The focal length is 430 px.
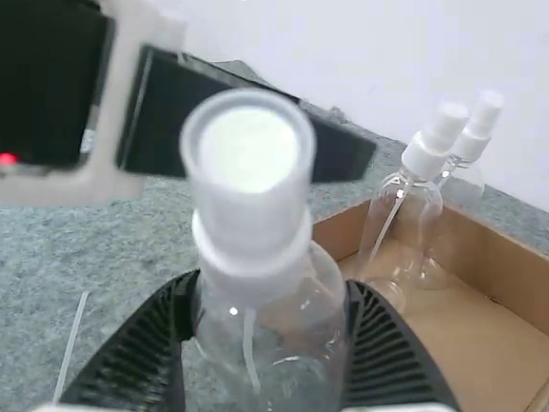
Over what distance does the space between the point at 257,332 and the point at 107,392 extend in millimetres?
39

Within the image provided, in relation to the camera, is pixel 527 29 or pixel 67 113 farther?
pixel 527 29

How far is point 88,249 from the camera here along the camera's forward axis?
325mm

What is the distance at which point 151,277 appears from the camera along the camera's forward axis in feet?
1.006

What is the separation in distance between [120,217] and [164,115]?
29.1 cm

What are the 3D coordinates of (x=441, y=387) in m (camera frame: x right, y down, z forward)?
(0.032, 0.035, 0.083)

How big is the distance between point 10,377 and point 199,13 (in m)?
0.713

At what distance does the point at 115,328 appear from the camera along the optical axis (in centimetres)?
26.8

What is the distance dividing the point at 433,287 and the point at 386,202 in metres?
0.100

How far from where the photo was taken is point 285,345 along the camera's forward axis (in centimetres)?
11.5

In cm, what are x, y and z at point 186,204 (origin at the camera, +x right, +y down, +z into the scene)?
(-7.9, -0.2, 38.5)

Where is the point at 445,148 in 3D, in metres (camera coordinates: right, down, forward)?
(0.090, -0.030, 0.224)

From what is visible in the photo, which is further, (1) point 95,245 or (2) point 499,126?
(2) point 499,126

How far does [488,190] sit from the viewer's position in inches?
18.08

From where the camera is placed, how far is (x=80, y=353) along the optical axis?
25.2cm

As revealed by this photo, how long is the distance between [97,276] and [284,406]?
21.9 cm

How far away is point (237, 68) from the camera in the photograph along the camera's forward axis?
0.717 m

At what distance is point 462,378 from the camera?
0.864ft

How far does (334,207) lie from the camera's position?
410 millimetres

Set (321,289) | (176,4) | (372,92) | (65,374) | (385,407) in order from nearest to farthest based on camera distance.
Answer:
(385,407)
(321,289)
(65,374)
(372,92)
(176,4)

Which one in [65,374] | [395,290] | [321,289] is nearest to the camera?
[321,289]

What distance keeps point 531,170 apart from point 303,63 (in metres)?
0.343

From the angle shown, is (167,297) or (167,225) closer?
(167,297)
